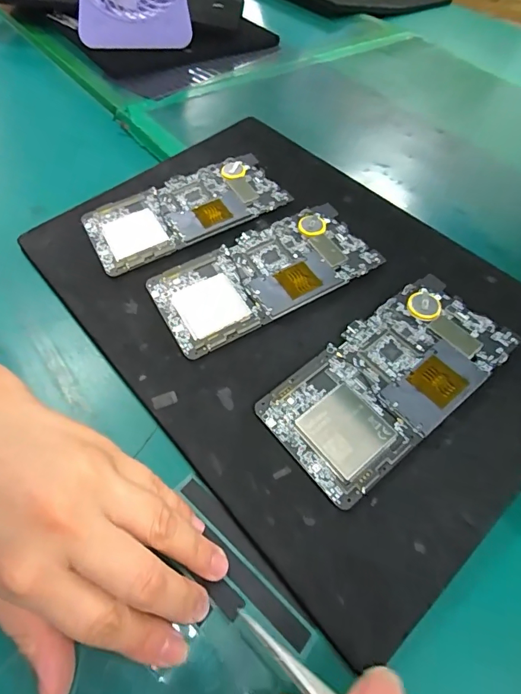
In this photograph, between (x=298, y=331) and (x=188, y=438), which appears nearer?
(x=188, y=438)

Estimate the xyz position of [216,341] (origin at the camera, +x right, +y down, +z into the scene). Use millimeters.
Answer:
(-30, -5, 275)

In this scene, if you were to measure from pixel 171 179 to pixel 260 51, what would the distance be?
0.32 meters

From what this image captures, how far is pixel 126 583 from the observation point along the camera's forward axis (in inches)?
6.69

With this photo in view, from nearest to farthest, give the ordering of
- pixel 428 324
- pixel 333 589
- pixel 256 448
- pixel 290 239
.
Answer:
1. pixel 333 589
2. pixel 256 448
3. pixel 428 324
4. pixel 290 239

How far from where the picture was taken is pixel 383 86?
522 mm

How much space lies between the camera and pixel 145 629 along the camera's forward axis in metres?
0.19

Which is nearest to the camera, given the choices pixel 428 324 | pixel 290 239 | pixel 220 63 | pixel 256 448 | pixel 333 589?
pixel 333 589

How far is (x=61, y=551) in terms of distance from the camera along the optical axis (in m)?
0.16

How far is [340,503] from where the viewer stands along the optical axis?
23.2 cm

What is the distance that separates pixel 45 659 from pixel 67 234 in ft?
0.88

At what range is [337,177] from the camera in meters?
0.36

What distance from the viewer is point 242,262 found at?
1.005 feet

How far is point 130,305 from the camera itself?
0.29 m

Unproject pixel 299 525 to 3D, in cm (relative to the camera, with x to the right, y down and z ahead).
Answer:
(1.8, 8.9, 23.0)

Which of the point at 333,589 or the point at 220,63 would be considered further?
the point at 220,63

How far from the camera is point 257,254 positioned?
1.013 ft

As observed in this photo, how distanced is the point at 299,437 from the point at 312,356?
0.05 meters

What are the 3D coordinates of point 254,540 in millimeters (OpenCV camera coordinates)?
(-5, 96, 226)

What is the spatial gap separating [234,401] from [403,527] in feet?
0.36

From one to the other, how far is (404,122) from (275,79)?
6.40 inches

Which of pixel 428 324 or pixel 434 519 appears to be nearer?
pixel 434 519

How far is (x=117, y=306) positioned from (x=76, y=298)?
3.1 centimetres
